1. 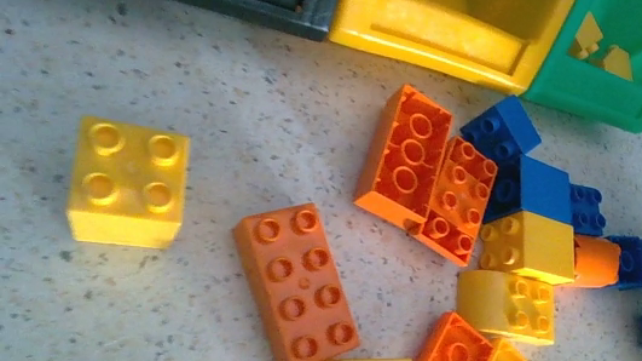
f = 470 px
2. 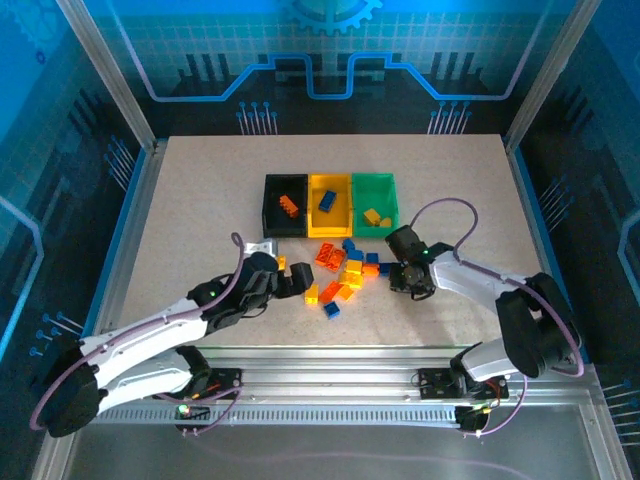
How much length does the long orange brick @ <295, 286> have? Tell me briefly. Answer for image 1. Measured along its longest side, the long orange brick @ <295, 286> is about 0.062 m.
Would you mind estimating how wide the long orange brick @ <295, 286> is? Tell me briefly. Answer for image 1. The estimated width of the long orange brick @ <295, 286> is 0.034 m.
